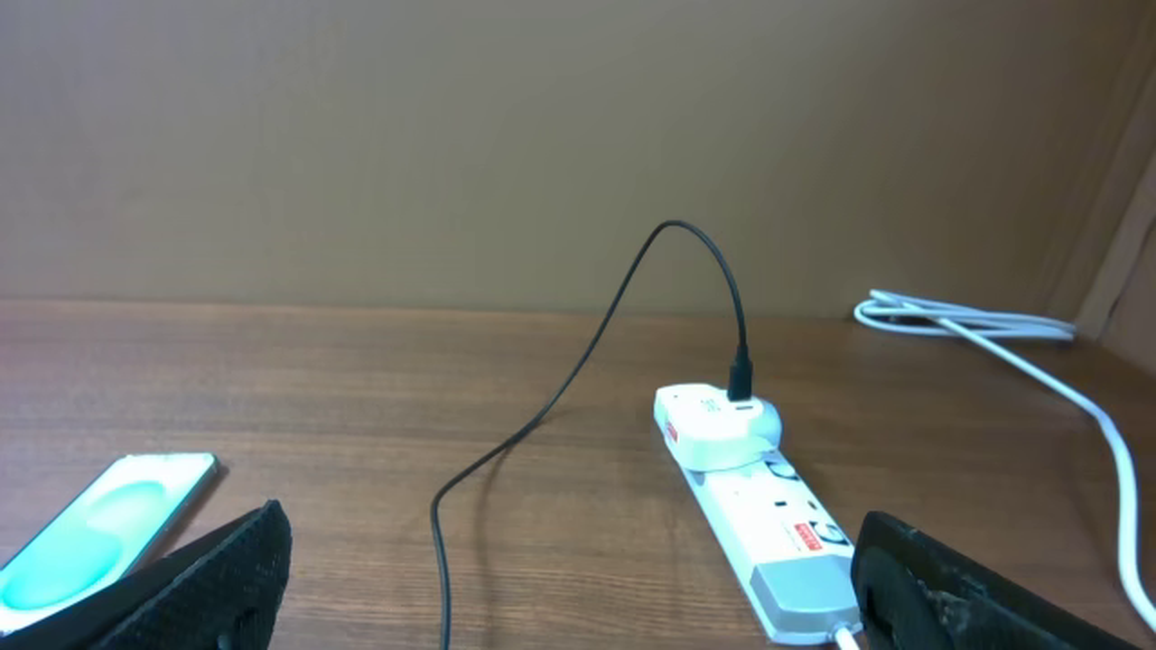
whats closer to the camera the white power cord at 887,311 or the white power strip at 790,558 white power strip
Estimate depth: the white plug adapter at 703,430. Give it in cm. 35.7
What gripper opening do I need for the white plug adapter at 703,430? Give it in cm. 5.2
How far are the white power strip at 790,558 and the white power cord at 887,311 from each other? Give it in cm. 40.8
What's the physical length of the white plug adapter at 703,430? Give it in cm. 7.6
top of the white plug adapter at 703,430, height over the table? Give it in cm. 6.0
